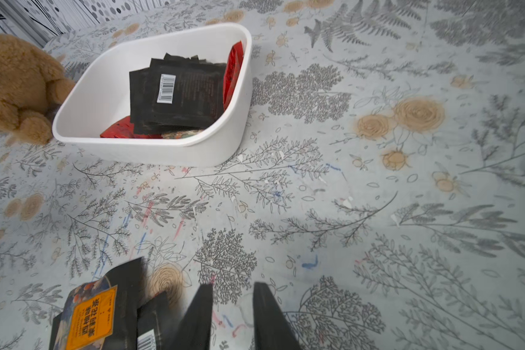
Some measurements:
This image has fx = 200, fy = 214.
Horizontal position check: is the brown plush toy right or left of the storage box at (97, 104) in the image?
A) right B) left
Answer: B)
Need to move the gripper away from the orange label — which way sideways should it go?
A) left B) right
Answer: B)
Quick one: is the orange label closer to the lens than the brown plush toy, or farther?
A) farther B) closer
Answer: B)
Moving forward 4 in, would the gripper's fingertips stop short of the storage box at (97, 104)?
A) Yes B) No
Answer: A)
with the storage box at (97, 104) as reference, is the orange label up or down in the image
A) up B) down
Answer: B)
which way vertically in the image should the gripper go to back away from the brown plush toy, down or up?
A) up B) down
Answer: B)
